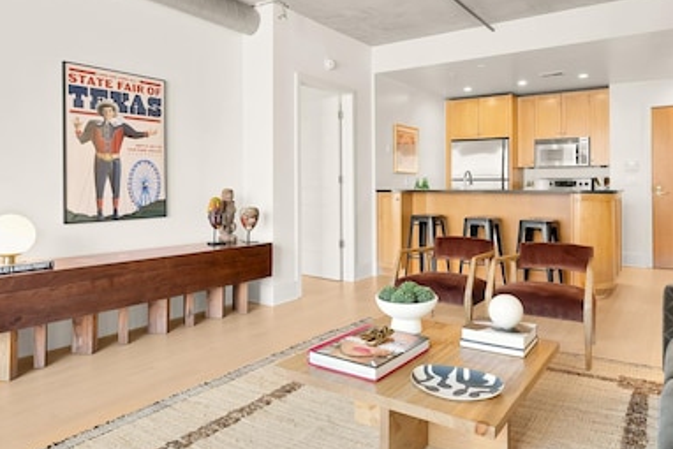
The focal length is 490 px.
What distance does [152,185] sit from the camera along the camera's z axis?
4.18m

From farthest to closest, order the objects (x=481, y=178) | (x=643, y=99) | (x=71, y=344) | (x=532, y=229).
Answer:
(x=481, y=178)
(x=643, y=99)
(x=532, y=229)
(x=71, y=344)

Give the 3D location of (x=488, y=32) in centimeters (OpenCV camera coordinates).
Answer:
(166, -209, 500)

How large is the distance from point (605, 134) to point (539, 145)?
0.89 m

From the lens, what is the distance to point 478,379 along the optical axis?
1.88 metres

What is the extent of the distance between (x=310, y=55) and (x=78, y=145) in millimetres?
2412

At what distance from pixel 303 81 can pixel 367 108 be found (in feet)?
3.60

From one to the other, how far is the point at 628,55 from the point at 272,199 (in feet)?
13.1

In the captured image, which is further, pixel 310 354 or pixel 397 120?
pixel 397 120

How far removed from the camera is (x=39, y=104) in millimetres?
3489

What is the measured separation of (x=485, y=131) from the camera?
7.12 metres

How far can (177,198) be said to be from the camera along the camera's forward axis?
4.39 meters

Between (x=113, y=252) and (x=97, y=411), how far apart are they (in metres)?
1.56

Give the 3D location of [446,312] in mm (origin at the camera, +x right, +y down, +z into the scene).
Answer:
(1002, 772, 4374)

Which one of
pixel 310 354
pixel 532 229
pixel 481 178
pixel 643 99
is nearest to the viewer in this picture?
pixel 310 354

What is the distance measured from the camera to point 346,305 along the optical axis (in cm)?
464

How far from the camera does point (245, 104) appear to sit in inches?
190

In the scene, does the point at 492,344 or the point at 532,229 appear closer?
the point at 492,344

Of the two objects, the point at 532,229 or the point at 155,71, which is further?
the point at 532,229

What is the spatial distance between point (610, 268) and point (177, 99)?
437 cm

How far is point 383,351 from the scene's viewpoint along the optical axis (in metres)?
2.06

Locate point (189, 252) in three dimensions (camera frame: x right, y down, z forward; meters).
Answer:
(-1.13, 0.20, 3.98)

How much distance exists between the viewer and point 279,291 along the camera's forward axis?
476cm
